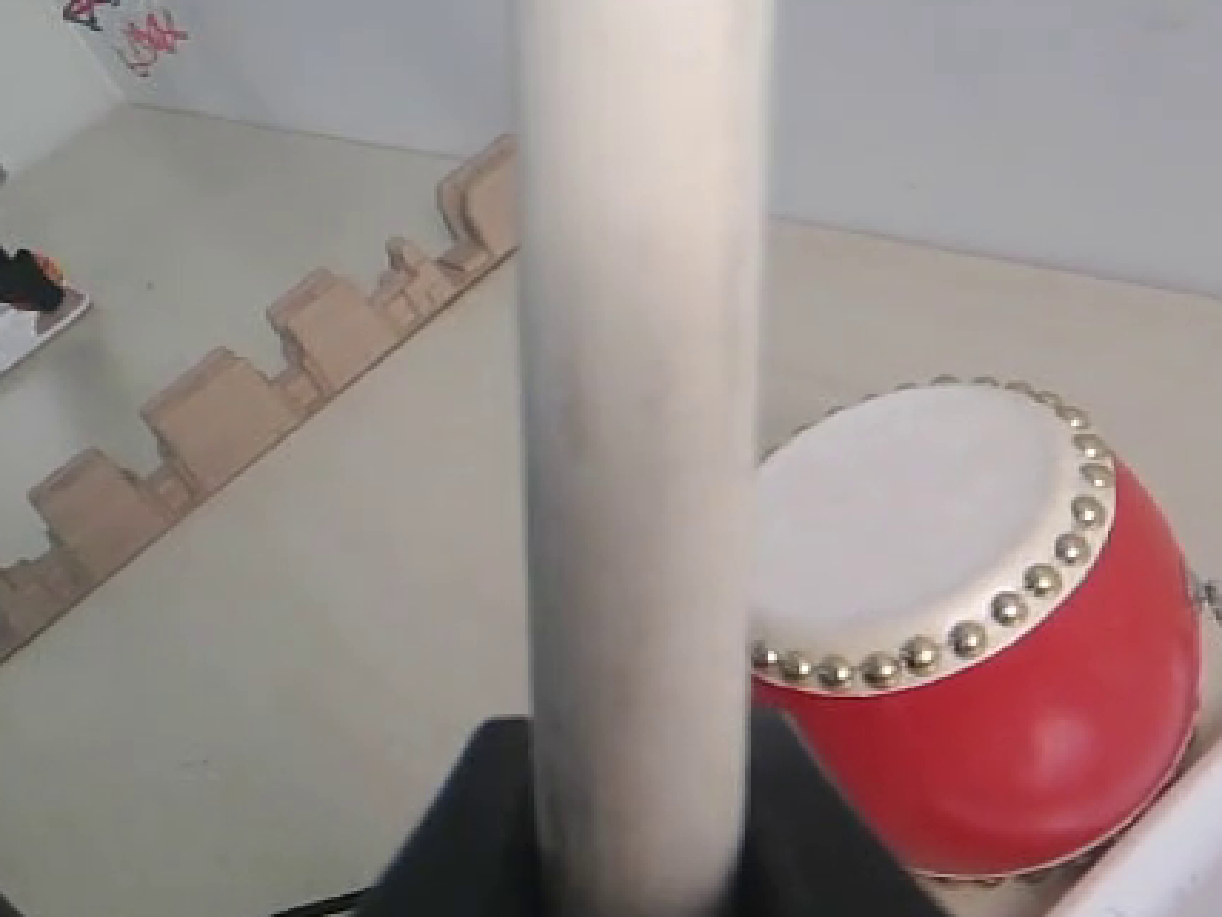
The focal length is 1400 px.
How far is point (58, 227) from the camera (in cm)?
154.4
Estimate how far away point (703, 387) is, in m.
0.074
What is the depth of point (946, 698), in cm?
35.8
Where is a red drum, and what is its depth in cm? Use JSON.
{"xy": [977, 615], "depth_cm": 35.5}
